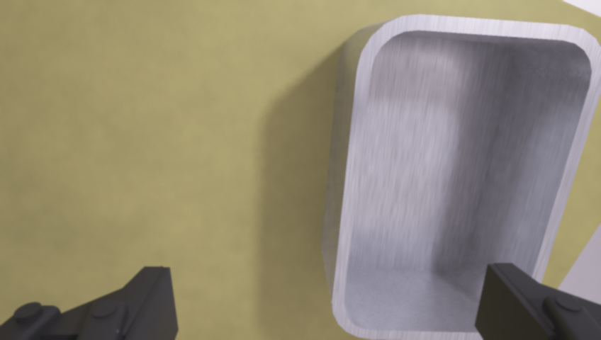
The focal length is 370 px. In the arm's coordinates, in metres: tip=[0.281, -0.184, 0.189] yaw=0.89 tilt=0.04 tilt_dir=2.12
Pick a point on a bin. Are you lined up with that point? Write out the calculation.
Bin: at (448, 165)
Spot straight below the gripper: (300, 129)
Gap right in the picture ≈ 0.125 m
Gap up in the picture ≈ -0.031 m
Picture right, in the arm's axes = (cos(yaw), sin(yaw)) = (cos(0.89), sin(0.89)) = (0.629, 0.777)
Picture up, in the arm's axes = (-sin(yaw), cos(yaw)) = (-0.777, 0.629)
Move = gap right × picture right + gap up × picture up = 0.125 × (0.629, 0.777) + (-0.031) × (-0.777, 0.629) = (0.103, 0.078) m
Target = tip + move = (0.281, -0.184) + (0.103, 0.078) = (0.384, -0.106) m
Length of the move = √(0.103² + 0.078²) = 0.129 m
Lined up (within 0.02 m)? 0.129 ≥ 0.02, so no
